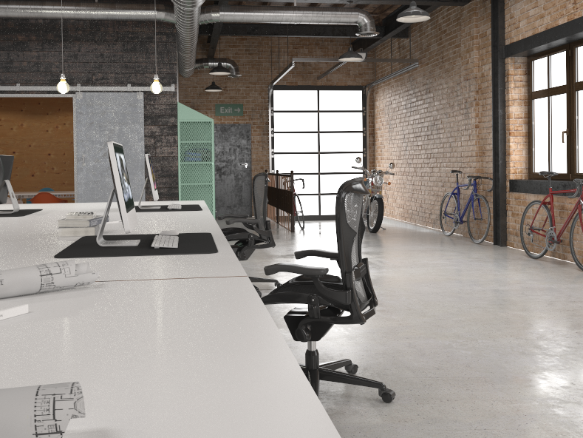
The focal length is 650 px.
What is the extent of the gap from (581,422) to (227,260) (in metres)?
1.73

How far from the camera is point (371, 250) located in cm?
879

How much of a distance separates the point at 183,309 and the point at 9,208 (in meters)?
5.11

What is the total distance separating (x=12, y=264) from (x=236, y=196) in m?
12.1

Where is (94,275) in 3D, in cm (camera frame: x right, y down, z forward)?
(-61, 17, 203)

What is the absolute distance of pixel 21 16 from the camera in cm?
847

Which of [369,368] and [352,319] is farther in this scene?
[369,368]

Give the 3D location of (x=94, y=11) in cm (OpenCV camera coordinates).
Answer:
(-265, -278, 855)

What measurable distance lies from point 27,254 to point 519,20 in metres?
7.43

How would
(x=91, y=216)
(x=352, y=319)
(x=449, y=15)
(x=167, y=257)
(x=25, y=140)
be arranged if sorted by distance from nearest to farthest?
1. (x=167, y=257)
2. (x=352, y=319)
3. (x=91, y=216)
4. (x=449, y=15)
5. (x=25, y=140)

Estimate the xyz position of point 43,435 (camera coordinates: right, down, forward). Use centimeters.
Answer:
(-32, 28, 86)

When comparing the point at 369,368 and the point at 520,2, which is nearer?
the point at 369,368

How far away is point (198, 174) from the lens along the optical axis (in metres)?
9.94

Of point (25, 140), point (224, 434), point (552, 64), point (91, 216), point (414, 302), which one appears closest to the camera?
point (224, 434)

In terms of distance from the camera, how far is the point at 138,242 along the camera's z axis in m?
3.13

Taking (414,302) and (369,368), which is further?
(414,302)

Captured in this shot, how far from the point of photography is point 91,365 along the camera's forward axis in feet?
4.09

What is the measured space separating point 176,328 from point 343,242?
5.16 ft

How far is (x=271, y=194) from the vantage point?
13889 mm

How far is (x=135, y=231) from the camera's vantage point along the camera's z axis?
3.83m

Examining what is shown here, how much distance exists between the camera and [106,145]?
9305 millimetres

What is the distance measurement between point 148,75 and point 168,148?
42.9 inches

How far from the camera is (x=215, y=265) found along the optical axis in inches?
96.9
